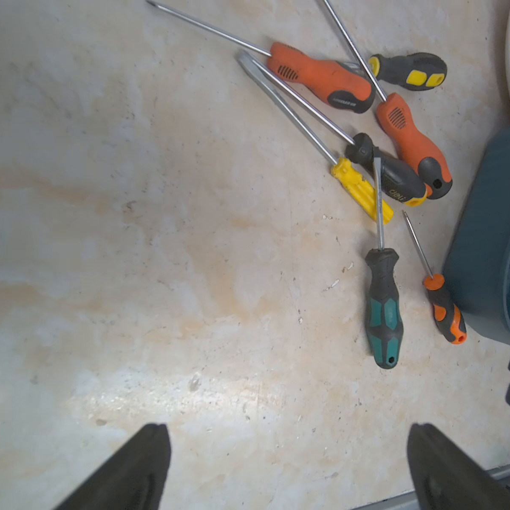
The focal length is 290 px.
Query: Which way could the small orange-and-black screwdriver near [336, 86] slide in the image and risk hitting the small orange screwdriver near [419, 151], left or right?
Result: Right.
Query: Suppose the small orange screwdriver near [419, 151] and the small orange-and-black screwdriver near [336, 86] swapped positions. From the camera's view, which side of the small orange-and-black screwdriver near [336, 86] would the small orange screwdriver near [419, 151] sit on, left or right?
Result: Left.
